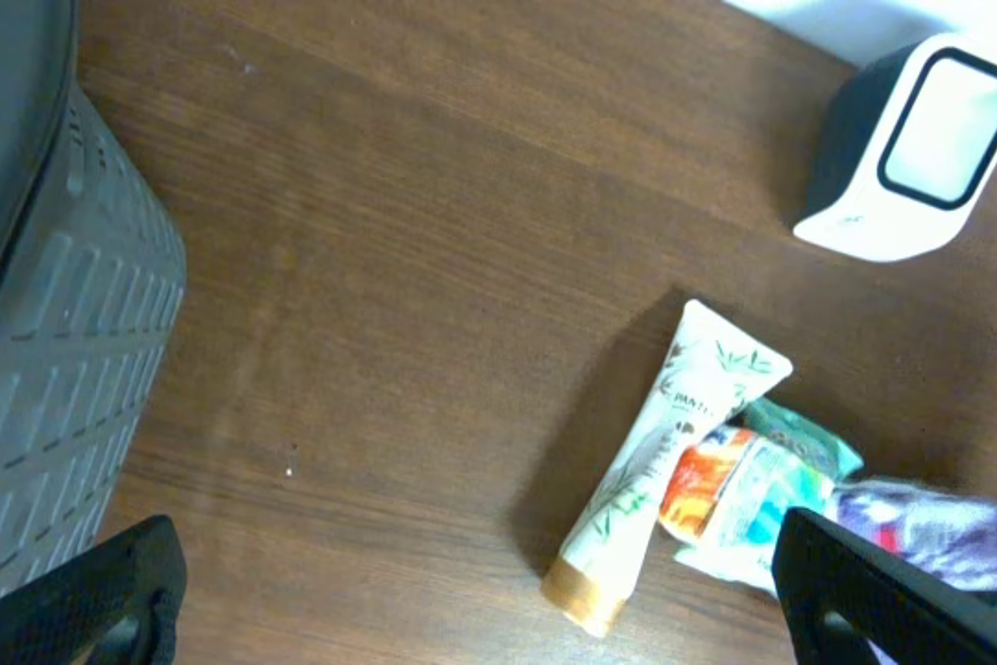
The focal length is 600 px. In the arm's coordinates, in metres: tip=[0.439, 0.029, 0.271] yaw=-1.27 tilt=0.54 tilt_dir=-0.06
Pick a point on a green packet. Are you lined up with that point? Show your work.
Green packet: at (824, 451)
Spot straight below the gripper: (388, 408)
Gap right in the picture ~ 0.279 m
Gap up in the picture ~ -0.028 m
Picture right, in the arm's axes = (cos(yaw), sin(yaw)) = (cos(-1.27), sin(-1.27)) = (0.296, -0.955)
Picture up, in the arm's axes = (-sin(yaw), cos(yaw)) = (0.955, 0.296)
Move = gap right * picture right + gap up * picture up = 0.279 * (0.296, -0.955) + (-0.028) * (0.955, 0.296) = (0.056, -0.275) m
New position = tip + move = (0.439, 0.029) + (0.056, -0.275) = (0.495, -0.246) m
Length of the move = sqrt(0.056**2 + (-0.275)**2) = 0.281 m
Lined up (within 0.02 m)? 0.281 >= 0.02, so no
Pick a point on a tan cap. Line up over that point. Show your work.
Tan cap: at (589, 606)
Spot straight below the gripper: (388, 408)
Gap right in the picture ~ 0.119 m
Gap up in the picture ~ -0.115 m
Picture right, in the arm's axes = (cos(yaw), sin(yaw)) = (cos(-1.27), sin(-1.27)) = (0.296, -0.955)
Picture up, in the arm's axes = (-sin(yaw), cos(yaw)) = (0.955, 0.296)
Move = gap right * picture right + gap up * picture up = 0.119 * (0.296, -0.955) + (-0.115) * (0.955, 0.296) = (-0.075, -0.148) m
New position = tip + move = (0.439, 0.029) + (-0.075, -0.148) = (0.364, -0.119) m
Length of the move = sqrt((-0.075)**2 + (-0.148)**2) = 0.166 m
Lined up to begin with (within 0.02 m)? 0.166 >= 0.02, so no
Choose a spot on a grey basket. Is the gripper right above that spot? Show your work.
Grey basket: at (36, 422)
Spot straight below the gripper: (388, 408)
Gap right in the picture ~ -0.108 m
Gap up in the picture ~ 0.012 m (measured parallel to the ground, though from here the point appears below the landing spot)
Picture right, in the arm's axes = (cos(yaw), sin(yaw)) = (cos(-1.27), sin(-1.27)) = (0.296, -0.955)
Picture up, in the arm's axes = (-sin(yaw), cos(yaw)) = (0.955, 0.296)
Move = gap right * picture right + gap up * picture up = -0.108 * (0.296, -0.955) + 0.012 * (0.955, 0.296) = (-0.021, 0.107) m
New position = tip + move = (0.439, 0.029) + (-0.021, 0.107) = (0.418, 0.136) m
Length of the move = sqrt((-0.021)**2 + 0.107**2) = 0.109 m
Lined up (within 0.02 m)? 0.109 >= 0.02, so no
